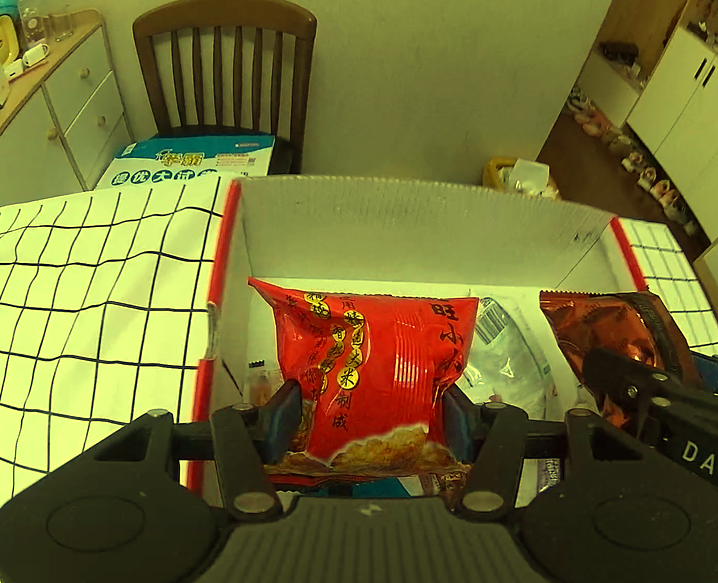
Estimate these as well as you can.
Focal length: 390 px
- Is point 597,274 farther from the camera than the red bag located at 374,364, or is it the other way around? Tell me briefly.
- Looks like point 597,274.
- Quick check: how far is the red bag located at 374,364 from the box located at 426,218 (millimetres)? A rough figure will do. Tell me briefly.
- 159 millimetres or so.
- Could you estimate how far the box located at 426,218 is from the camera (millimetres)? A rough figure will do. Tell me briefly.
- 257 millimetres or so.
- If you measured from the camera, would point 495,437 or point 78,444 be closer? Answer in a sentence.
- It looks like point 495,437 is nearer.
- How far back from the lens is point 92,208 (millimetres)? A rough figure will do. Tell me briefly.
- Close to 325 millimetres.
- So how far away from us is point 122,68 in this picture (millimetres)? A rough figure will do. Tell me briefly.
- Maybe 732 millimetres.
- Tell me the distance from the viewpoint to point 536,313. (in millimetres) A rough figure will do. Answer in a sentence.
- It's roughly 320 millimetres from the lens.
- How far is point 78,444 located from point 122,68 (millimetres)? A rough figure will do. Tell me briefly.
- Just about 939 millimetres.
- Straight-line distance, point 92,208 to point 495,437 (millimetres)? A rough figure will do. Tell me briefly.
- Approximately 408 millimetres.
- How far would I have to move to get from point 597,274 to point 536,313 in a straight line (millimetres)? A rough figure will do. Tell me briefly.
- 69 millimetres or so.
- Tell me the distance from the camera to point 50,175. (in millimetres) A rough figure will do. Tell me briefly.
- 540 millimetres, roughly.
